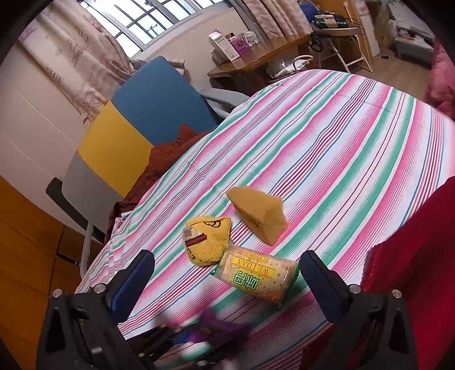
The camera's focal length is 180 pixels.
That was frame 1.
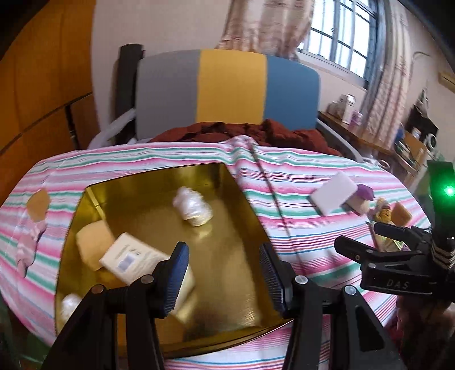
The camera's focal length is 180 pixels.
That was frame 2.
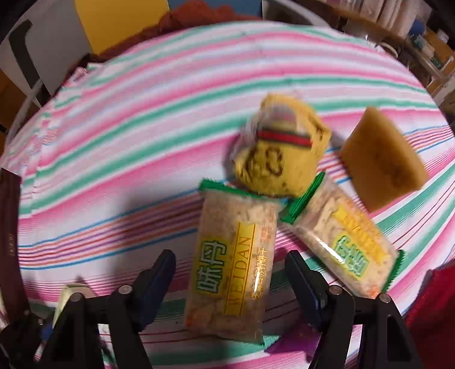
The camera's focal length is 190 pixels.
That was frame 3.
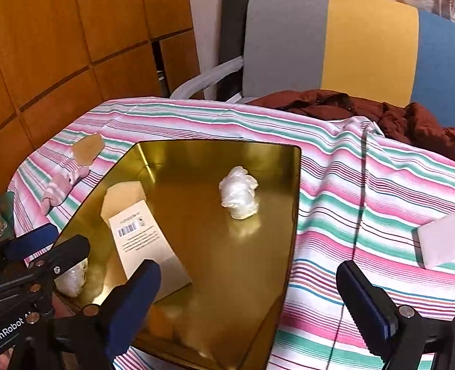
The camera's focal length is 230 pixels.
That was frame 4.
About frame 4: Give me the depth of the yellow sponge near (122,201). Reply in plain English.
Its depth is about 0.305 metres.
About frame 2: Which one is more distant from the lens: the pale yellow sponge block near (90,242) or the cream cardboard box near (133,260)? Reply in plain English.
That would be the pale yellow sponge block.
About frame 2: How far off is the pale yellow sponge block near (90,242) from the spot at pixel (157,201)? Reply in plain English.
I'd say 0.149 metres.
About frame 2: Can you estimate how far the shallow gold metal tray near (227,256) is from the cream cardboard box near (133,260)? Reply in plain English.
Close to 0.131 metres.
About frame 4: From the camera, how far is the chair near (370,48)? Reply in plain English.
0.646 metres from the camera.
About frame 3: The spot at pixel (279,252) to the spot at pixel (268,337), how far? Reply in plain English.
Best guess: 0.071 metres.
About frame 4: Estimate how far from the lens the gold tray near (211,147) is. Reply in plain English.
It's roughly 0.342 metres from the lens.
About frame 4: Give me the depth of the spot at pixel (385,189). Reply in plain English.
Looks like 0.281 metres.
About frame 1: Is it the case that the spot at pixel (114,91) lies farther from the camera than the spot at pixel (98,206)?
No.
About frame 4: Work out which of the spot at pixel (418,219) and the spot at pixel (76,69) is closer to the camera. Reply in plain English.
The spot at pixel (418,219).
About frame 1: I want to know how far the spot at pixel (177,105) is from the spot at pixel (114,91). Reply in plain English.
Roughly 0.506 metres.
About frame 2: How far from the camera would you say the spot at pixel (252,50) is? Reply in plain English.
Approximately 0.813 metres.
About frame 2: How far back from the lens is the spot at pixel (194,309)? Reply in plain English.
0.184 metres from the camera.
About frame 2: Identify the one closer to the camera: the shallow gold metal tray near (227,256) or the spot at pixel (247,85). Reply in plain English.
It looks like the shallow gold metal tray near (227,256) is nearer.
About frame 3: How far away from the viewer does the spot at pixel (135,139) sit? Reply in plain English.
It's about 0.165 metres away.
